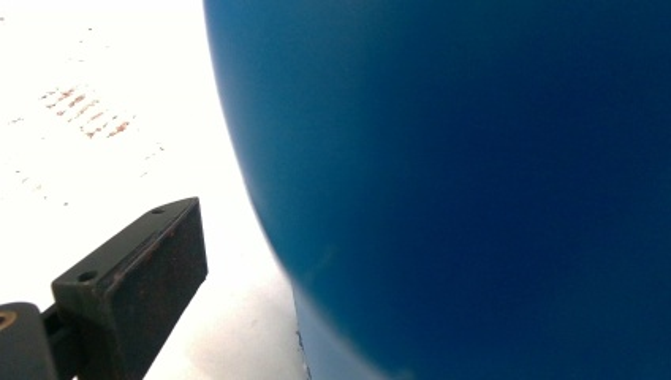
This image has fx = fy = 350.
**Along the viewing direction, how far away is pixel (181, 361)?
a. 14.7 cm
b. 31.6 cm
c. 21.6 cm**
a.

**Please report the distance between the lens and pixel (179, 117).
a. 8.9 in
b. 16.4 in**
a.

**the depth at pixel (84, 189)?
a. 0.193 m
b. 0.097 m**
a.

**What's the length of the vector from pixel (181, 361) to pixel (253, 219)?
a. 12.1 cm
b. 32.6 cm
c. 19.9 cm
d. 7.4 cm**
d.

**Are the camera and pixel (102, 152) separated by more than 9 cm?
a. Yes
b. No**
a.

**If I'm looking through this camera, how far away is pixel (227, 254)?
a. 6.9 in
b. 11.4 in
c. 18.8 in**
a.

